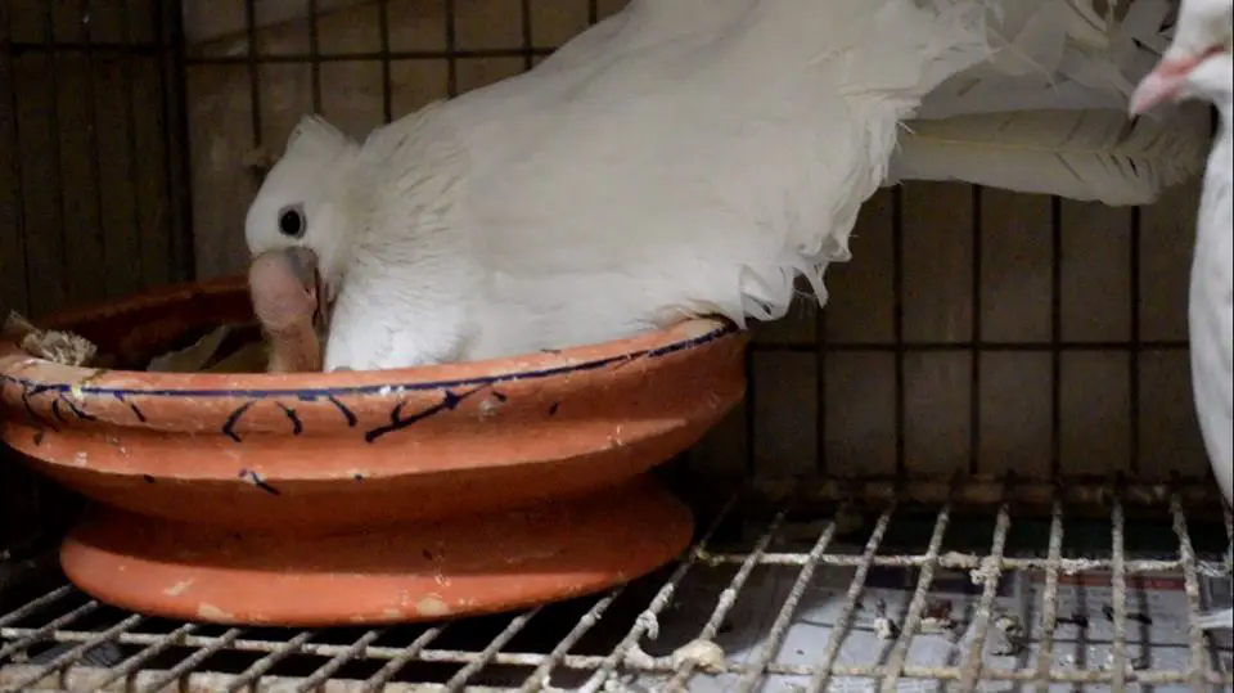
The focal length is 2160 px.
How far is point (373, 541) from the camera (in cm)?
64.2
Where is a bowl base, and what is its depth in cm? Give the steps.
Pixel: (379, 563)
Edge pixels: (71, 579), (688, 543)
Apparent size = √((688 − 71)² + (579 − 543)²) = 618 px
Actual size ≈ 18.5 cm
Distance from the camera = focal length × actual size ÷ apparent size = 2160 × 18.5 ÷ 618 = 64.7 cm
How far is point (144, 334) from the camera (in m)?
0.752
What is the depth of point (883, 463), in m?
0.807
